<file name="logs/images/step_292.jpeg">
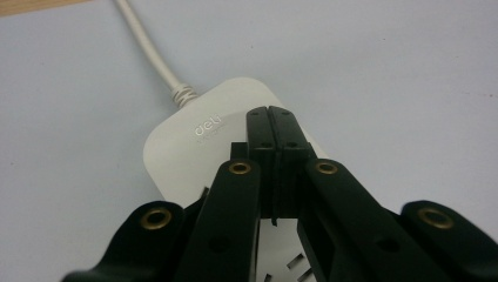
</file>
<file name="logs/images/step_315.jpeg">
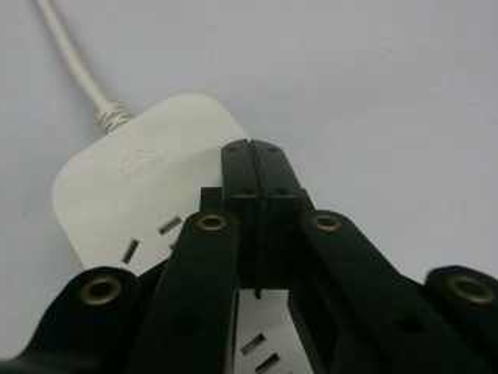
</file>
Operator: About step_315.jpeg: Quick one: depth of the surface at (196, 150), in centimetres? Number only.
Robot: 11.8
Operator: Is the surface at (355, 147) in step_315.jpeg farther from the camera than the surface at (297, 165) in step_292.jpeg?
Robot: Yes
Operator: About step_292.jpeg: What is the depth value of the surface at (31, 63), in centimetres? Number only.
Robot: 16.6
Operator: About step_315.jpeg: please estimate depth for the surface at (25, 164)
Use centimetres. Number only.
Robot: 14.2
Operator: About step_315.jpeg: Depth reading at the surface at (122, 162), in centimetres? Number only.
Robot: 11.4
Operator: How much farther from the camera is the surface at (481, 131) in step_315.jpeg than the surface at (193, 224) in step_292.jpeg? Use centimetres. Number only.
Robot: 9.4
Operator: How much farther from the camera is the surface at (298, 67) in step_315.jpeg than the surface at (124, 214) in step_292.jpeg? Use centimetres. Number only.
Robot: 3.1
